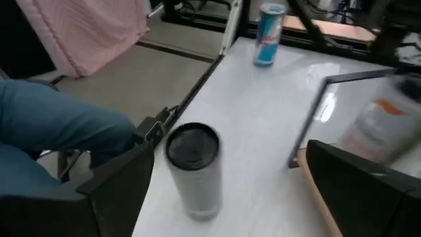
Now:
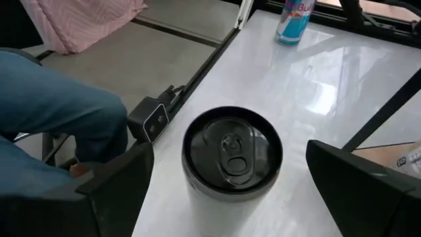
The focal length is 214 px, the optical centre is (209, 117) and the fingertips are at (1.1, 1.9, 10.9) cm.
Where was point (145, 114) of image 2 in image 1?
[146, 129]
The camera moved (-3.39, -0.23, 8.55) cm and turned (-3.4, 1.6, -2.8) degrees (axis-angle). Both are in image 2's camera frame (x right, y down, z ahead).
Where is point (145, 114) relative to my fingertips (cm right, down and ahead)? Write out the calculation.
Same point in image 1: (146, 129)
Lens distortion: small
With the camera's turn undone = (146, 129) rotated by (3.4, -1.6, 2.8) degrees = (139, 113)
Disparity in x = 139 - 145 = -6 px, too small to triangulate
Depth ≈ 25.2 cm
Right of the camera = (x - centre x) · depth / focal length = (145 - 209) · 25.2 / 214 = -7.5 cm
Down from the camera = (y - centre y) · depth / focal length = (114 - 117) · 25.2 / 214 = -0.4 cm
From the fingertips = (right, down, depth) - fingertips = (-7.5, -0.4, 25.2) - (1.1, 1.9, 10.9) = (-8.6, -2.3, 14.3) cm
Between the fingers? no
